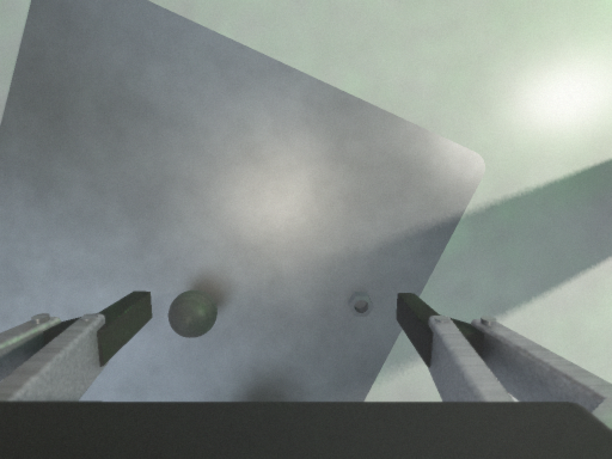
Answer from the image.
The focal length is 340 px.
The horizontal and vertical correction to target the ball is 75mm left and 57mm down.
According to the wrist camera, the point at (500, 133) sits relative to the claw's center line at 85mm up.
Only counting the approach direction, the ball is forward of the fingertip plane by 123mm.
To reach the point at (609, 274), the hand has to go right.
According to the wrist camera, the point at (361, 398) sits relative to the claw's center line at 161mm down.
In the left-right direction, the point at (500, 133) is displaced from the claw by 175mm right.
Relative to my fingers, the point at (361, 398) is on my right.
